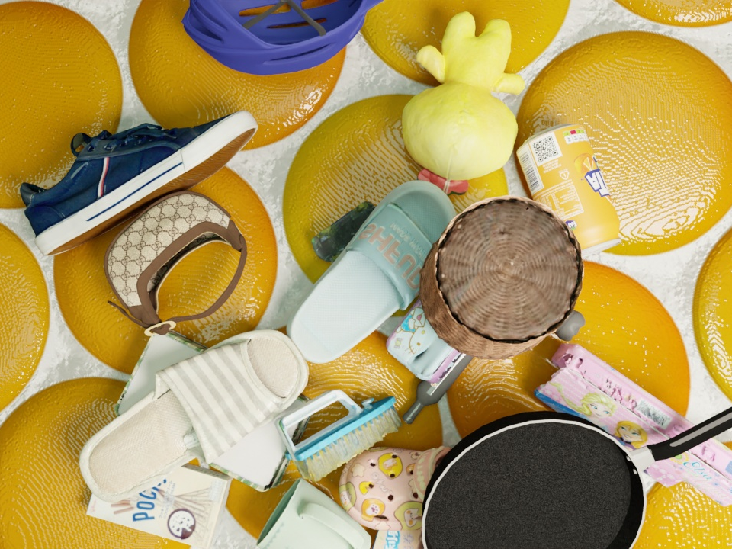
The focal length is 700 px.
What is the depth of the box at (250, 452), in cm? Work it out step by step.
Edge pixels: (128, 379), (289, 462)
True size ≈ 20.8 cm
Size in pixels = sqrt((289 - 128)^2 + (462 - 379)^2) = 181 px
Depth = focal length * true size / size in pixels = 700 * 20.8 / 181 = 80.4 cm
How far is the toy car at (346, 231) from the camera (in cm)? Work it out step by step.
Edge pixels: (367, 201), (318, 258)
True size ≈ 8.8 cm
Size in pixels = sqrt((367 - 318)^2 + (258 - 201)^2) = 75 px
Depth = focal length * true size / size in pixels = 700 * 8.8 / 75 = 82.1 cm
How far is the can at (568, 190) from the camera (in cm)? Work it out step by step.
Edge pixels: (545, 130), (592, 253)
True size ≈ 14.8 cm
Size in pixels = sqrt((592 - 545)^2 + (253 - 130)^2) = 132 px
Depth = focal length * true size / size in pixels = 700 * 14.8 / 132 = 78.5 cm
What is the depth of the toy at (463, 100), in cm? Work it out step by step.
Edge pixels: (493, 19), (456, 193)
True size ≈ 20.3 cm
Size in pixels = sqrt((493 - 456)^2 + (193 - 19)^2) = 178 px
Depth = focal length * true size / size in pixels = 700 * 20.3 / 178 = 79.8 cm
